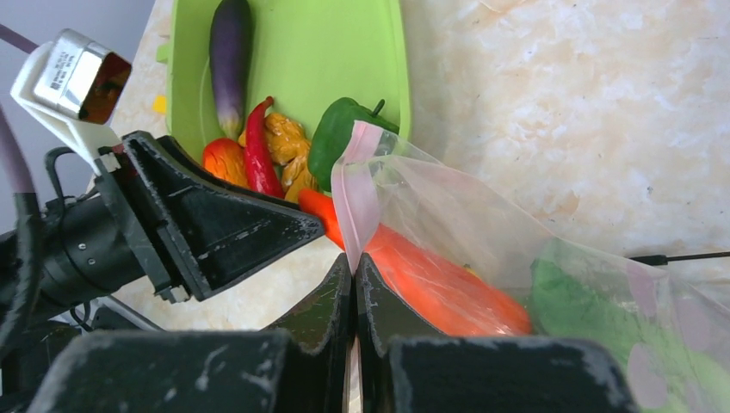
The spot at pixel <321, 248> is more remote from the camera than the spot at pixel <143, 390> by 370 mm.
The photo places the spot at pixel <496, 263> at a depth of 300 mm.
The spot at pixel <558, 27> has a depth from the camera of 339 mm.
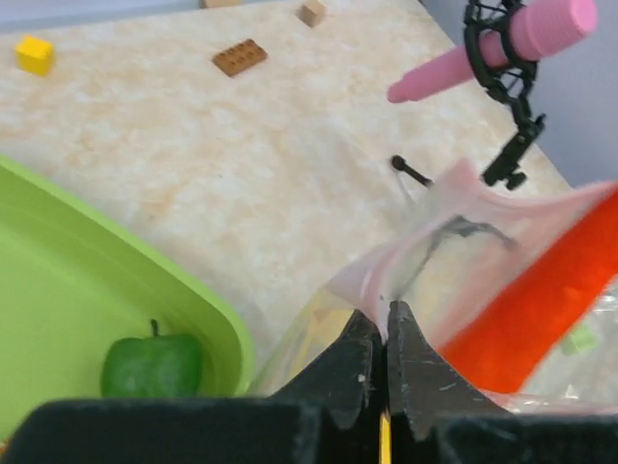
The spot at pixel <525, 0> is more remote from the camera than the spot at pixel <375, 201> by 126 mm.
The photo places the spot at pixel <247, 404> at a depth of 35 mm.
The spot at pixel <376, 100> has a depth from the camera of 690 mm.
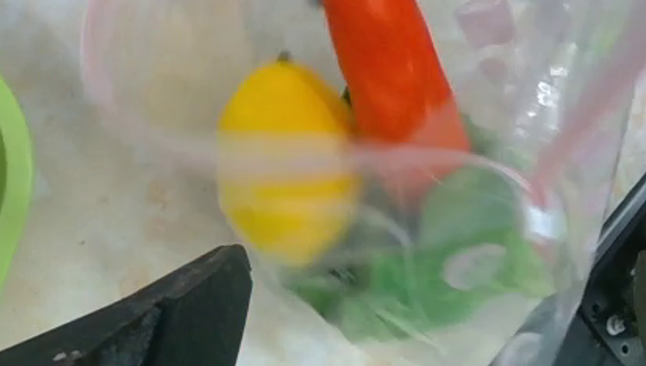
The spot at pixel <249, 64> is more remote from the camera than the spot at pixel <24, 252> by 55 mm.
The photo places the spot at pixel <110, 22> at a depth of 363 mm.
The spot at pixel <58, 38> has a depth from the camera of 352 mm.
